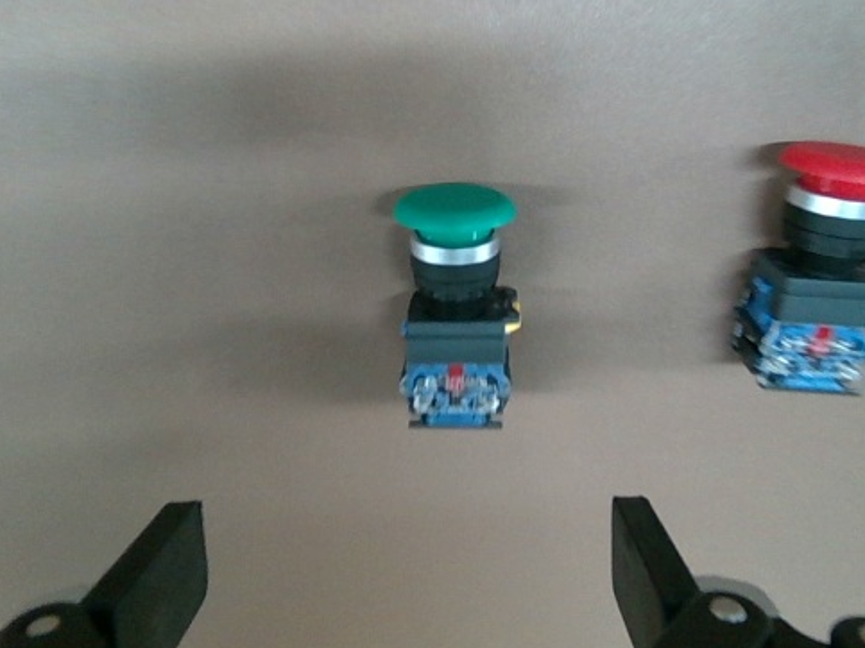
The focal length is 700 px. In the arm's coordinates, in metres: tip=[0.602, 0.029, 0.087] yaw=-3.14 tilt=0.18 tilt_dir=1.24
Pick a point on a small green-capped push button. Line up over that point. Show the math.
Small green-capped push button: pixel (453, 306)
Going straight down, the gripper lands at: (429, 385)
Gap right in the picture ≈ 0.008 m
Gap up in the picture ≈ 0.026 m
Picture right, in the arm's axes = (cos(yaw), sin(yaw)) = (cos(-3.14), sin(-3.14)) = (-1.000, -0.002)
Picture up, in the arm's axes = (-sin(yaw), cos(yaw)) = (0.002, -1.000)
Move = gap right × picture right + gap up × picture up = 0.008 × (-1.000, -0.002) + 0.026 × (0.002, -1.000) = (-0.008, -0.026) m
Target = tip + move = (0.602, 0.029) + (-0.008, -0.026) = (0.594, 0.003) m
Distance to move = √((-0.008)² + (-0.026)²) = 0.027 m
Lined up before moving (within 0.02 m)? 0.027 ≥ 0.02, so no
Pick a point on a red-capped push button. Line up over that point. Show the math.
Red-capped push button: pixel (826, 265)
Going straight down, the gripper lands at: (429, 385)
Gap right in the picture ≈ 0.124 m
Gap up in the picture ≈ 0.041 m
Picture right, in the arm's axes = (cos(yaw), sin(yaw)) = (cos(-3.14), sin(-3.14)) = (-1.000, -0.002)
Picture up, in the arm's axes = (-sin(yaw), cos(yaw)) = (0.002, -1.000)
Move = gap right × picture right + gap up × picture up = 0.124 × (-1.000, -0.002) + 0.041 × (0.002, -1.000) = (-0.124, -0.041) m
Target = tip + move = (0.602, 0.029) + (-0.124, -0.041) = (0.478, -0.012) m
Distance to move = √((-0.124)² + (-0.041)²) = 0.131 m
Lined up before moving (within 0.02 m)? 0.131 ≥ 0.02, so no
